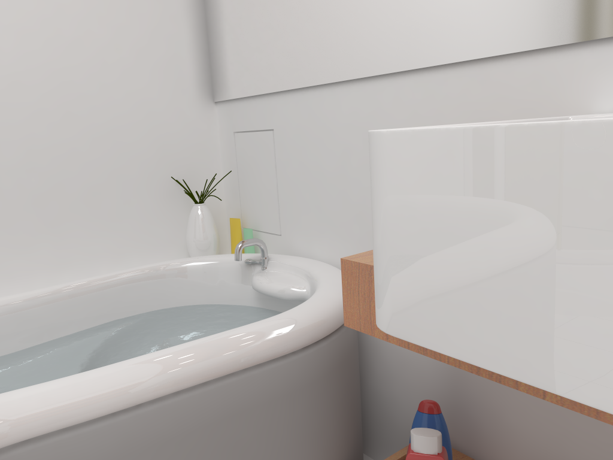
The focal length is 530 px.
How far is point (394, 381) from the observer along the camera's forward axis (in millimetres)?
1383

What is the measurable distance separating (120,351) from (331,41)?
0.93m

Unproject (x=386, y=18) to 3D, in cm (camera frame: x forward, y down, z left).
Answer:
(119, -48, -18)

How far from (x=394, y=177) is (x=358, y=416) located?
2.90 ft

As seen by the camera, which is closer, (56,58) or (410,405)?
(410,405)

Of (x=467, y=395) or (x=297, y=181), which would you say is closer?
(x=467, y=395)

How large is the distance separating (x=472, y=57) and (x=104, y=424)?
3.06ft

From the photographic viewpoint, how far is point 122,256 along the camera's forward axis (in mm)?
1723

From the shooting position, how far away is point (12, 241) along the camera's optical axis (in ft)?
4.99

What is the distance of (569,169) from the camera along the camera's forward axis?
15.4 inches

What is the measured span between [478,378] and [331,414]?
13.2 inches

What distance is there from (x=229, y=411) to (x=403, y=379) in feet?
1.83

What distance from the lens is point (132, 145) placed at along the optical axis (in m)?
1.70

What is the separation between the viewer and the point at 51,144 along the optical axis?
1557 millimetres

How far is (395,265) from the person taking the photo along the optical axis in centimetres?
55

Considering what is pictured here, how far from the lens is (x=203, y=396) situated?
0.92 metres

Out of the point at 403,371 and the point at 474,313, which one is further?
the point at 403,371

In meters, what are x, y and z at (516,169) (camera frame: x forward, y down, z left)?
(0.42, -0.05, -0.17)

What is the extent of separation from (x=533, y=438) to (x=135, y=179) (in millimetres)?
1337

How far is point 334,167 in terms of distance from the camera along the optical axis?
1.43 m

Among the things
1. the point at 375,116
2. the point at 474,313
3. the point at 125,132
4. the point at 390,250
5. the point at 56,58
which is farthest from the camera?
the point at 125,132

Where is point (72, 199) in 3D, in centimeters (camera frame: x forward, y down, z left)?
(161, -9, 71)

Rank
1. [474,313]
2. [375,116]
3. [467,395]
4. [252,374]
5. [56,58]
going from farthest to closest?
[56,58], [375,116], [467,395], [252,374], [474,313]
